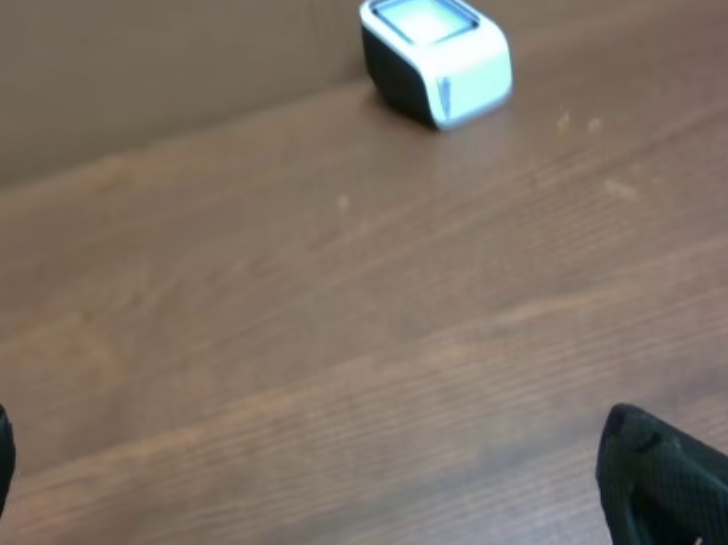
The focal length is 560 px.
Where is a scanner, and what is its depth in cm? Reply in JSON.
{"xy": [436, 54], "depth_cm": 45.7}
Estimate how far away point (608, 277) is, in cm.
30.6
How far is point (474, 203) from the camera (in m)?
0.388
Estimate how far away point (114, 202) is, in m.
0.506
